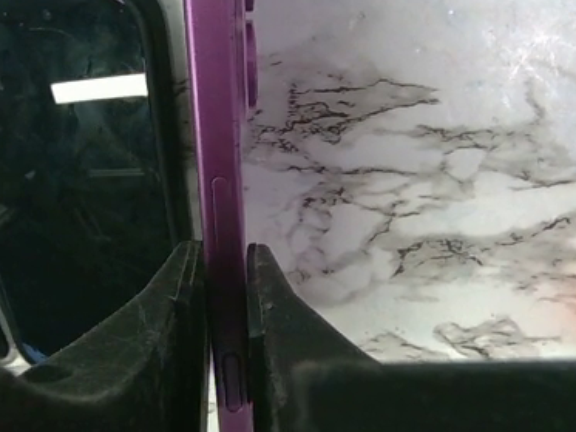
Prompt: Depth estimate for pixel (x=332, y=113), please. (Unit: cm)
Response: 16.7 centimeters

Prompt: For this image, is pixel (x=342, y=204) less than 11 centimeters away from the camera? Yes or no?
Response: No

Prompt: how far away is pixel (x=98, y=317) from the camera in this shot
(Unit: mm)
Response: 213 millimeters

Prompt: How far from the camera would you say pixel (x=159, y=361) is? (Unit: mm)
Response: 78 millimeters

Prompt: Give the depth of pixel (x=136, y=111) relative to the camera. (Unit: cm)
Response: 16.6 centimeters

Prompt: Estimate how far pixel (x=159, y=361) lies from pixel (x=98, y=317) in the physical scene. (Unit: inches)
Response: 5.7 inches

